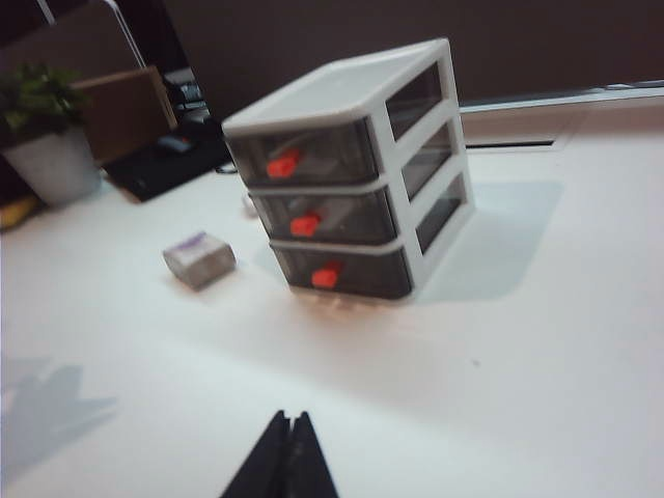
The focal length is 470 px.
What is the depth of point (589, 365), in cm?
27.5
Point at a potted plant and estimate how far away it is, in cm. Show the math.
Position in the image: (48, 145)
Edge pixels: (32, 64), (57, 203)
Apparent size = sqrt((57 - 32)**2 + (203 - 64)**2) = 141 px
Real size ~ 26.6 cm
Distance from the camera = focal length * real size / apparent size = 470 * 26.6 / 141 = 88.7 cm
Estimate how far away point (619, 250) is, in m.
0.352
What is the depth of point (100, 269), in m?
0.617
